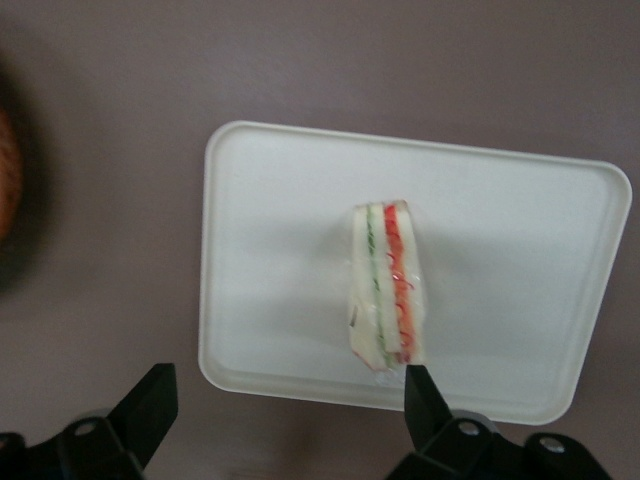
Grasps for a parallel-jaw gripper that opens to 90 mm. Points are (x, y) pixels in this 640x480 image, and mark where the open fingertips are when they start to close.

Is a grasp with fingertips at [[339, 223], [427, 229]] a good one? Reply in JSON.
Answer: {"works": false, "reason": "slips"}

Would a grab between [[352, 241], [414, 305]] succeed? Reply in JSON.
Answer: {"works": false, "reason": "finger_hits_object"}

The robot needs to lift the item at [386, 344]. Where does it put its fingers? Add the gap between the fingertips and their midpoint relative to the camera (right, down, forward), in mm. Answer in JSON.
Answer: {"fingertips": [[338, 283], [429, 285]], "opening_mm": 78, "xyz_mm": [53, 33, 334]}

